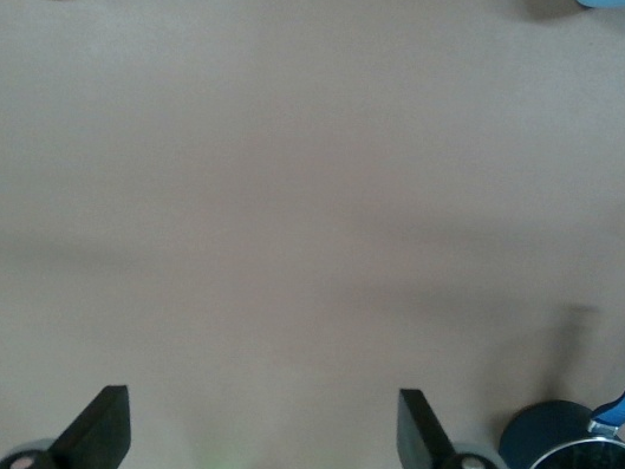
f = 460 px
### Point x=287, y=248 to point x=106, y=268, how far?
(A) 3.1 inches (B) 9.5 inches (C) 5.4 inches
B

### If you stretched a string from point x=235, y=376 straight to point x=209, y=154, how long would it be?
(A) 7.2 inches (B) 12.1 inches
B

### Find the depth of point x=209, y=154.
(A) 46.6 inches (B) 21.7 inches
B

